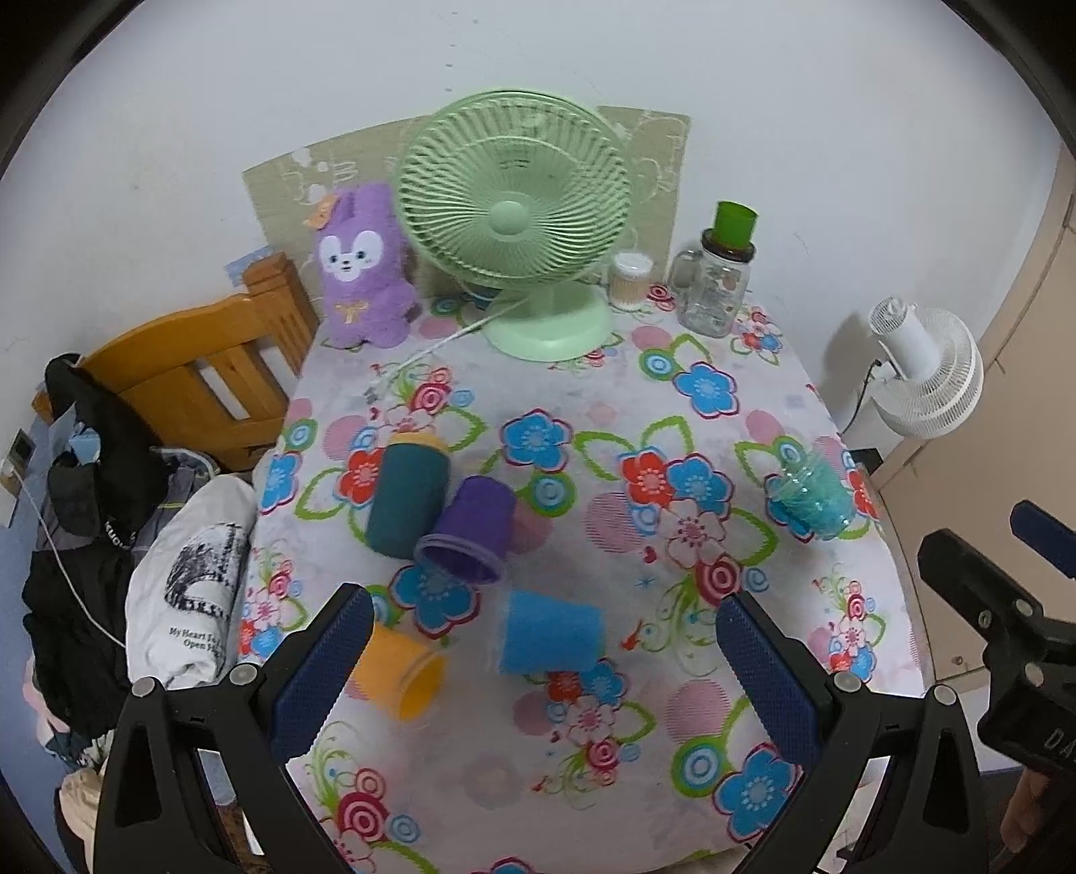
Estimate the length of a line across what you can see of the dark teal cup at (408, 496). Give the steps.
Actual size ≈ 10.8 cm
Edge pixels: (395, 558), (420, 443)
Size in pixels = √((420 - 395)² + (558 - 443)²) = 118 px
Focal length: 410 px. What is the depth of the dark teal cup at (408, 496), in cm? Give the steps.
Depth = focal length × actual size / size in pixels = 410 × 10.8 / 118 = 37.5 cm
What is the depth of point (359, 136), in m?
0.356
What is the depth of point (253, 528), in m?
0.568
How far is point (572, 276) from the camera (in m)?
0.388
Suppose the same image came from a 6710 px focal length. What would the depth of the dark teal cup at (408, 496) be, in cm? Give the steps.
Depth = focal length × actual size / size in pixels = 6710 × 10.8 / 118 = 614.1 cm
